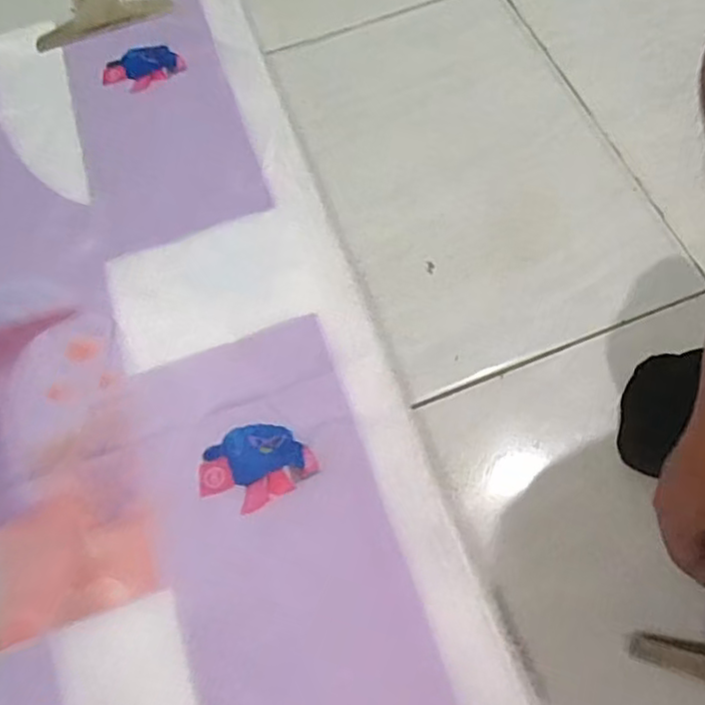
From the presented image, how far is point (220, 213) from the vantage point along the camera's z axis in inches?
22.04

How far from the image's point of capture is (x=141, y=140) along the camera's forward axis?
603mm

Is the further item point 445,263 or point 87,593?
point 445,263

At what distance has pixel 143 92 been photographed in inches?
24.44

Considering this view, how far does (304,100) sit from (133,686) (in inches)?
19.17

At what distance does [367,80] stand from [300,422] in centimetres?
35.0

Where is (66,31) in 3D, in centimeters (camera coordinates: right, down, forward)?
(-28.6, -32.2, 66.0)

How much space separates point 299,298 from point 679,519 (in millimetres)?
308

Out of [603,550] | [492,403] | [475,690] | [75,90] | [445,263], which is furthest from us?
[75,90]

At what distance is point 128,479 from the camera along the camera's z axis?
47.3cm

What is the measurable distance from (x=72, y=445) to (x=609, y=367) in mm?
394

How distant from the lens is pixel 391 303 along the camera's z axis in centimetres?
51.9

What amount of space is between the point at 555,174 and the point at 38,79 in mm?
496

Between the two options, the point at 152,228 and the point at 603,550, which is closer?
the point at 603,550

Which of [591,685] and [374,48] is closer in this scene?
[591,685]

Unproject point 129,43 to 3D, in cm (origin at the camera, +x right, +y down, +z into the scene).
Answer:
(-21.9, -30.4, 64.5)

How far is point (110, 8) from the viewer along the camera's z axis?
2.164 feet

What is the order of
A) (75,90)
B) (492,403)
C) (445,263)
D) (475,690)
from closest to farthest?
(475,690) → (492,403) → (445,263) → (75,90)

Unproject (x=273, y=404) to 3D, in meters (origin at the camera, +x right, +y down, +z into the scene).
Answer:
(-0.056, 0.037, 0.481)

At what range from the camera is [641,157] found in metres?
0.555

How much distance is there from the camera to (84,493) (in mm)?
472

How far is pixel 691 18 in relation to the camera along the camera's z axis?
61.5 cm

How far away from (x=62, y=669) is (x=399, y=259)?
359 millimetres
